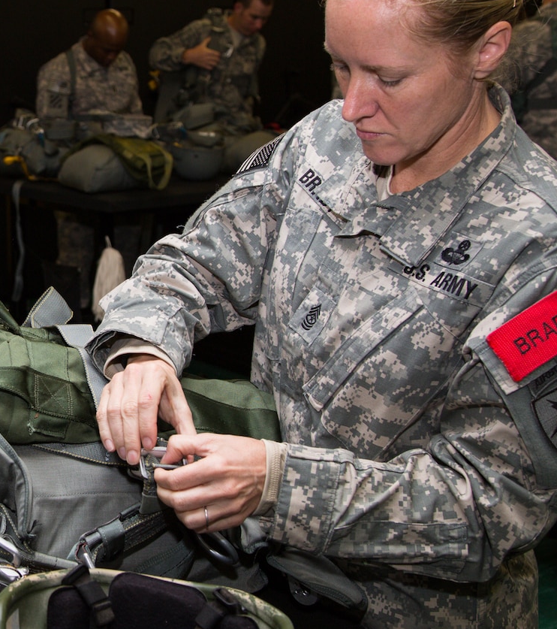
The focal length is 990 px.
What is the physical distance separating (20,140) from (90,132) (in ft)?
1.05

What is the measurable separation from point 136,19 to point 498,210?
575 cm

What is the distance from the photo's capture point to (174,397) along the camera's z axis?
1097 millimetres

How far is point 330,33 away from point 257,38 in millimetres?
5255

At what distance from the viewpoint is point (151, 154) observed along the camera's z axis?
4.08m

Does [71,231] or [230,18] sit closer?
[71,231]

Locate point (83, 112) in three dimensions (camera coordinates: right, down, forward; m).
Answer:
(-1.05, -1.08, 5.31)

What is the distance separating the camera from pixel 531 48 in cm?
401

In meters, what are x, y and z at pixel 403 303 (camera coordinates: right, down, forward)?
(0.14, -0.01, 1.08)

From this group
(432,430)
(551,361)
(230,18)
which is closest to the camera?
(551,361)

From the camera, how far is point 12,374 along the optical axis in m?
1.08

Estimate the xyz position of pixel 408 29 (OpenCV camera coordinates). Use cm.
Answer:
(13, -28, 98)

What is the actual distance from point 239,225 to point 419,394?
0.35 meters

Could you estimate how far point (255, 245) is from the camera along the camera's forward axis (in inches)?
50.5

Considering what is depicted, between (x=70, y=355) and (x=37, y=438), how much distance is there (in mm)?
126

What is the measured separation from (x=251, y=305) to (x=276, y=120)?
572cm

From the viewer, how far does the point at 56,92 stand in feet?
17.3

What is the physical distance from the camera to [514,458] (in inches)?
38.9

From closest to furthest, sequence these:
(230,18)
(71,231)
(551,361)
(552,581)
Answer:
(551,361), (552,581), (71,231), (230,18)

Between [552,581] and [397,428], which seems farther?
[552,581]

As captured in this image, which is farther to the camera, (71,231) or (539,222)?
(71,231)

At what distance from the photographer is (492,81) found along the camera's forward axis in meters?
1.13

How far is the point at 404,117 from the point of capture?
3.35 feet
